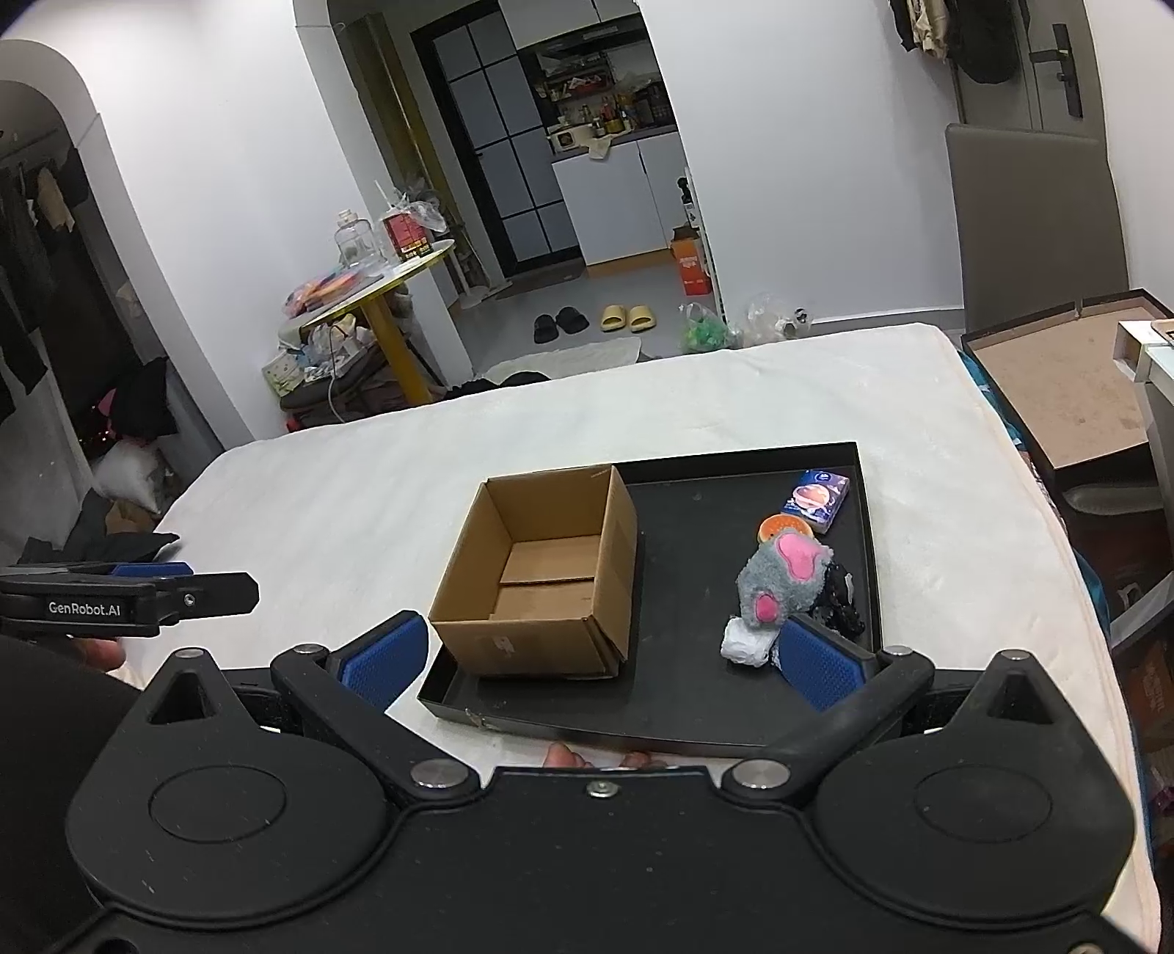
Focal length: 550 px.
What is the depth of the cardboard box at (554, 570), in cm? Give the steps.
Real span ≈ 16.4 cm
Opposite edges: (447, 568), (633, 572)
Span in pixels = √((633 - 447)² + (572 - 568)²) = 186 px
Depth = focal length · real span / span in pixels = 550 · 16.4 / 186 = 48.5 cm
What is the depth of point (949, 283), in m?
1.349
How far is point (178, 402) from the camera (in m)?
1.624
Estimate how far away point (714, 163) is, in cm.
131.2
